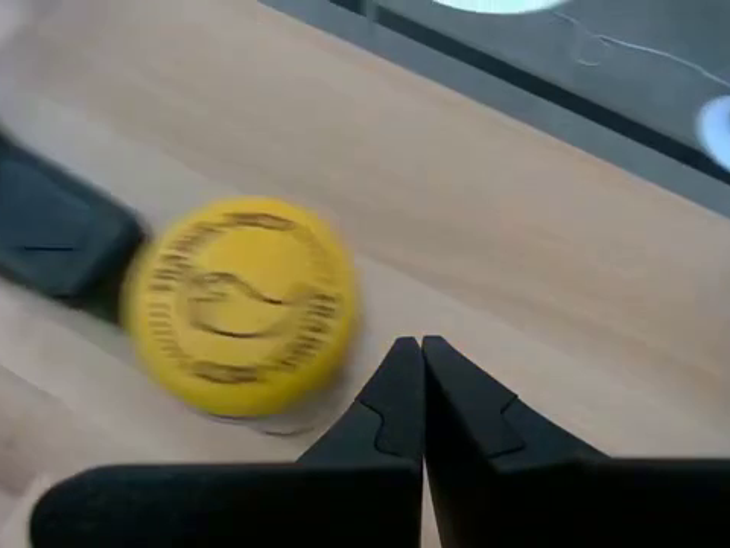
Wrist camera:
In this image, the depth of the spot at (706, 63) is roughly 1569 mm.
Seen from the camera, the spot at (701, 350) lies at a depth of 220 mm.
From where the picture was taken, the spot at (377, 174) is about 242 mm away.
